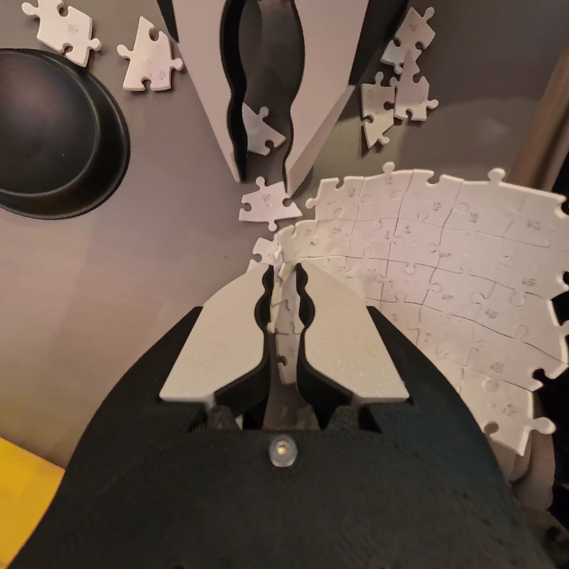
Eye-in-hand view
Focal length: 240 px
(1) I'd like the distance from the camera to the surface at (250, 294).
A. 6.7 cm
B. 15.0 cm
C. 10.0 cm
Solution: C
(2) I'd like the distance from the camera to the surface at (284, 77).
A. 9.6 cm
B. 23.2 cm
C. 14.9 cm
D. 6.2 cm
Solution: C
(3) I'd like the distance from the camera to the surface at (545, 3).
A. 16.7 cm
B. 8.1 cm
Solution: A
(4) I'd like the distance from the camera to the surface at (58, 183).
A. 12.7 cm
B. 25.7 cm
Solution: A
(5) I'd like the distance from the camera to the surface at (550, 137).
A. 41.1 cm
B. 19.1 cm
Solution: B
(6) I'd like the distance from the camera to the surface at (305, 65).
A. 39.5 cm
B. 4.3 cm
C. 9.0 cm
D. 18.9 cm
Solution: C
